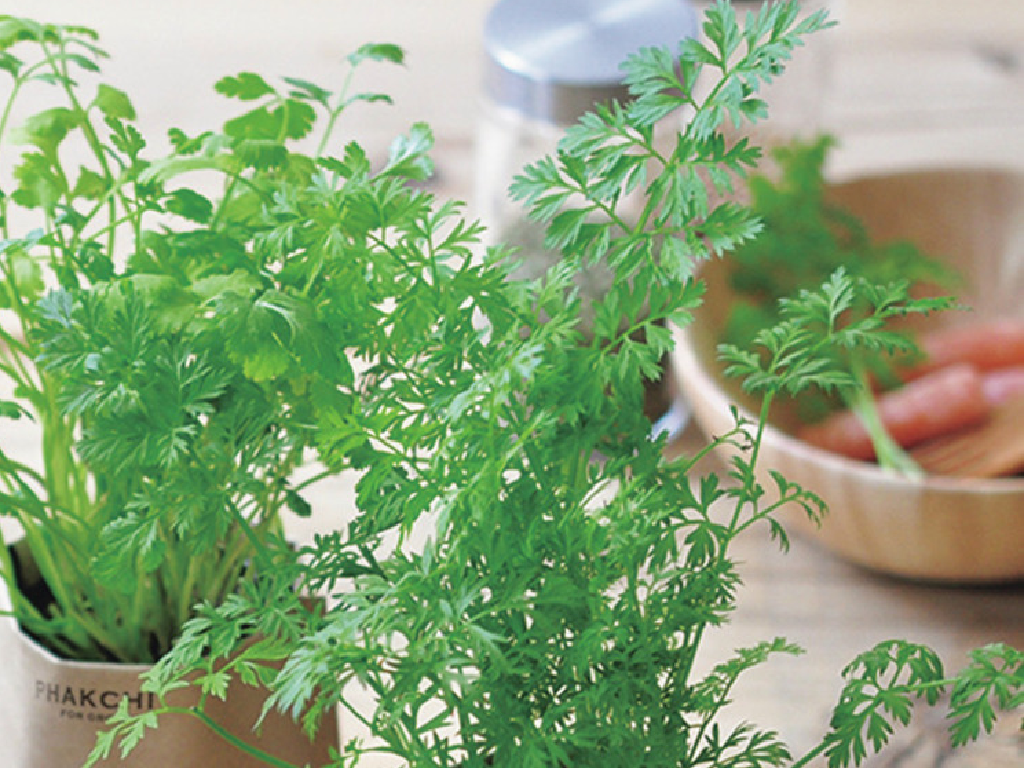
How far does the cilantro plant located at 62,347 lie from the point of view of this shot?
Answer:
around 81.1 centimetres
Along the viewing direction, how far away is the carrot located at 911,413?
Answer:
around 110.8 centimetres
Camera-to-spot at 1019,186 range?
Answer:
around 117.2 centimetres
From where this photo was taken, how far away is the spot at 482,639?
Answer:
around 76.8 centimetres
I want to know how far the spot at 57,657 is from the camera.
Answer:
around 89.0 centimetres
What distance separates the spot at 642,648 from the camera?
Answer:
around 79.3 centimetres
